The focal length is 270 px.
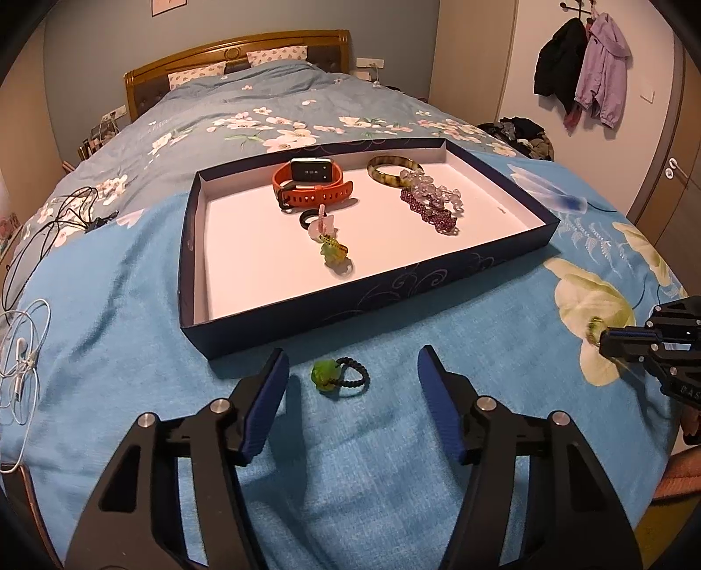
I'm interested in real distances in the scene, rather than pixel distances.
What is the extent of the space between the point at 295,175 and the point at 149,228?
0.499ft

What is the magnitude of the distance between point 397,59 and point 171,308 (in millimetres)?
2613

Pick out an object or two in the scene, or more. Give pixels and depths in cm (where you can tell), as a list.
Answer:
- dark blue tray [307,320]: 13.7 cm
- green pendant [333,254]: 17.0 cm
- green stone [334,374]: 12.2 cm
- black ring [307,215]
- mottled bangle [386,169]
- orange watch [313,187]

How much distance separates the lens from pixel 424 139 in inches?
11.42

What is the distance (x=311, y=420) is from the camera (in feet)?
0.369

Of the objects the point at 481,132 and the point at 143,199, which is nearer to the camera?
the point at 143,199

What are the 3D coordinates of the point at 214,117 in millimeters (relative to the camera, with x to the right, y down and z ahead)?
(-406, -481, 599)

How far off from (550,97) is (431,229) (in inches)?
70.98

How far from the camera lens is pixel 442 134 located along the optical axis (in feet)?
2.221

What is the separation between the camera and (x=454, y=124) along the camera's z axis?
78.5 cm

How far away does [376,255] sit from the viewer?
0.187 metres

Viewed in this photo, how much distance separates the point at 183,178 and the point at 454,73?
2367mm

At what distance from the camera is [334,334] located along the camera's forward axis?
5.70 inches

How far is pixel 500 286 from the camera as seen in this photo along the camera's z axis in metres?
0.175

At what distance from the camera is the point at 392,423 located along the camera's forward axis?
11.4cm

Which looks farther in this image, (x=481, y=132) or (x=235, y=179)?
(x=481, y=132)

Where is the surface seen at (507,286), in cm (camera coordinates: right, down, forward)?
(11.3, 0.3, 17.5)

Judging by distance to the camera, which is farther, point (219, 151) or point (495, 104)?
point (495, 104)
